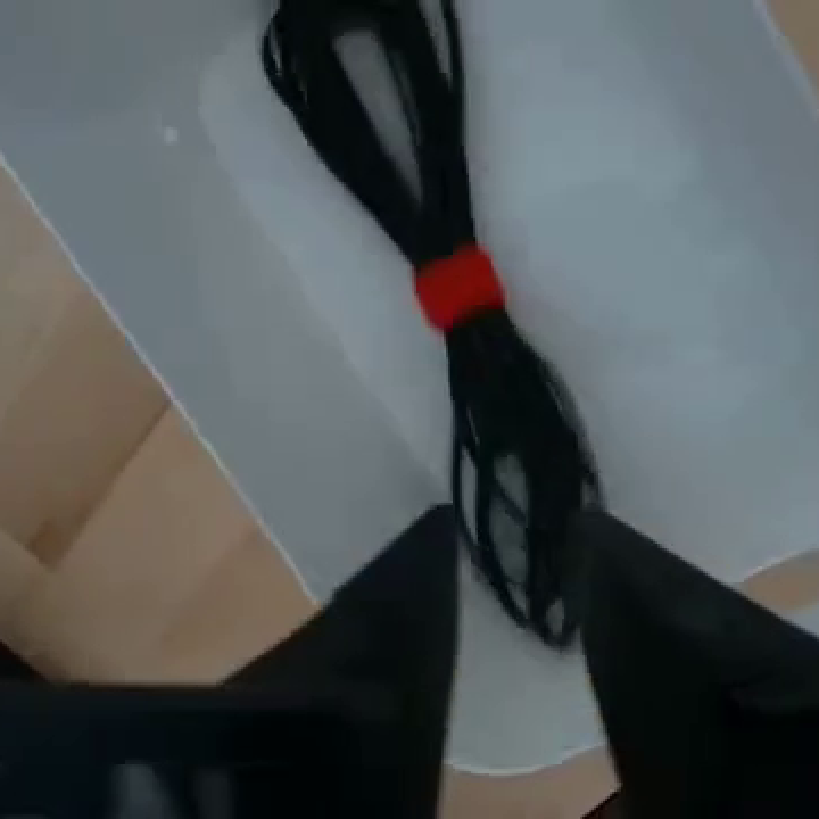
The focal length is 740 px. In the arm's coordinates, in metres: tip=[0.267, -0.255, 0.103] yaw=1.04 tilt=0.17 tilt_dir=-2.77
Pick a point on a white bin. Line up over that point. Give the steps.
White bin: pixel (296, 433)
Spot straight below the gripper: (545, 400)
Offset right in the picture ≈ -0.066 m
Offset up in the picture ≈ -0.008 m
Picture right, in the arm's axes = (cos(yaw), sin(yaw)) = (cos(1.04), sin(1.04)) = (0.506, 0.862)
Picture up, in the arm's axes = (-sin(yaw), cos(yaw)) = (-0.862, 0.506)
Move = offset right × picture right + offset up × picture up = -0.066 × (0.506, 0.862) + (-0.008) × (-0.862, 0.506) = (-0.027, -0.061) m
Target = tip + move = (0.267, -0.255) + (-0.027, -0.061) = (0.240, -0.316) m
Distance to move = √((-0.027)² + (-0.061)²) = 0.067 m
Lined up before the move (within 0.02 m)? 0.067 ≥ 0.02, so no
